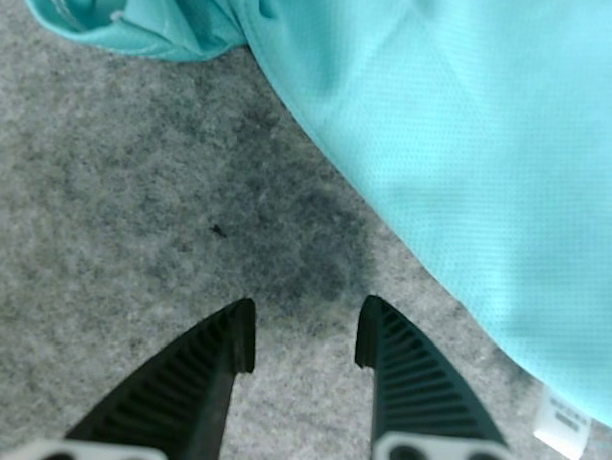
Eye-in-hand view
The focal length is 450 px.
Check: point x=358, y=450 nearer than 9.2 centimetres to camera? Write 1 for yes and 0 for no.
0
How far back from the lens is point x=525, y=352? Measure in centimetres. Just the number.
13.8
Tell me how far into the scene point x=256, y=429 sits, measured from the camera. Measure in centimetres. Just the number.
13.4
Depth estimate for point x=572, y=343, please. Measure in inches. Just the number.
5.5
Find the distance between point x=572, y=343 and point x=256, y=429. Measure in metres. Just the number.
0.097
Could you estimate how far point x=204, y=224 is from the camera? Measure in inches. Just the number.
5.2
